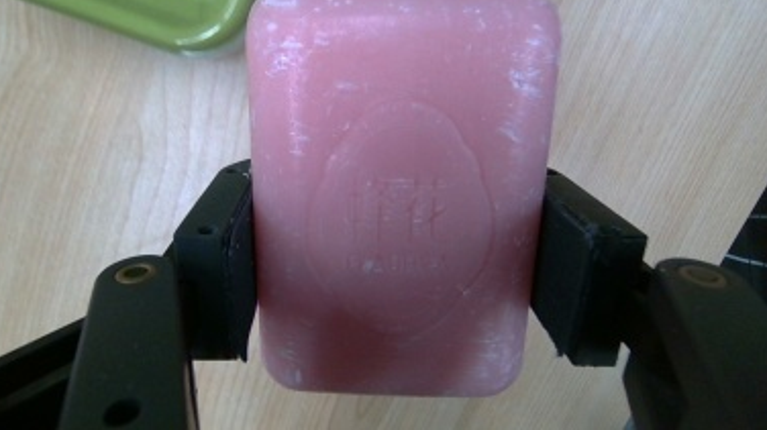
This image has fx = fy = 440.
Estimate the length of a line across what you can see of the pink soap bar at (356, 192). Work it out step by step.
Actual span ≈ 4.6 cm
Edge pixels: (253, 192), (541, 192)
Apparent span = 541 - 253 = 288 px
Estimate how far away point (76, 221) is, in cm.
18.6
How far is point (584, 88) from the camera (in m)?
0.178
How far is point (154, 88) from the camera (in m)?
0.174
